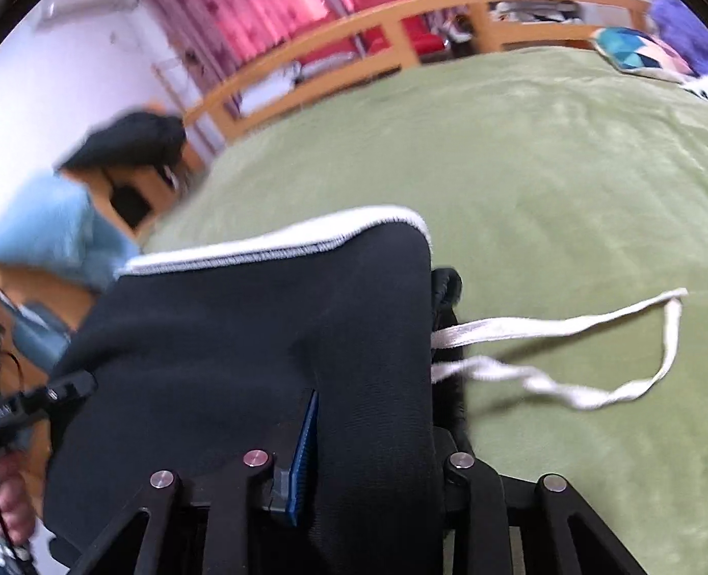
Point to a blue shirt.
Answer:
(48, 228)

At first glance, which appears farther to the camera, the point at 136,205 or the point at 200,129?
the point at 200,129

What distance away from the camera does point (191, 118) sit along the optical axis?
0.898m

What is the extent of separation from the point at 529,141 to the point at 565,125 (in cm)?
8.7

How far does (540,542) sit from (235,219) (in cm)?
58.5

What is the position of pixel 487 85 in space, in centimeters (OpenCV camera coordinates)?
(27.5, -43.5, 52.2)

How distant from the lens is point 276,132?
0.855 metres

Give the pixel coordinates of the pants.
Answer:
(262, 340)

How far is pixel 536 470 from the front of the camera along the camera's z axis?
12.5cm

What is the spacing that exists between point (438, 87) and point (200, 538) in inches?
31.43

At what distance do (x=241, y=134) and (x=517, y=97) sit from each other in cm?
89.5

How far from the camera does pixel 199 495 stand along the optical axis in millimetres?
65

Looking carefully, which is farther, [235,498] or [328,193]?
[328,193]

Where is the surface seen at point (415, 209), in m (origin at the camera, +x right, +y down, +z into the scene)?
(0.064, -0.082, 0.319)

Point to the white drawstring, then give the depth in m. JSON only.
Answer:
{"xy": [573, 330], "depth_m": 0.164}

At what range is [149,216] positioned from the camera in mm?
869

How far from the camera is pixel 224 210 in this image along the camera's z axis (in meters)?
0.604

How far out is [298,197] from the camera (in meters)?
0.467

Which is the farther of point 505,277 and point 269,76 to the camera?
point 269,76

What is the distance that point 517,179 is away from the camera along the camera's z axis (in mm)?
290
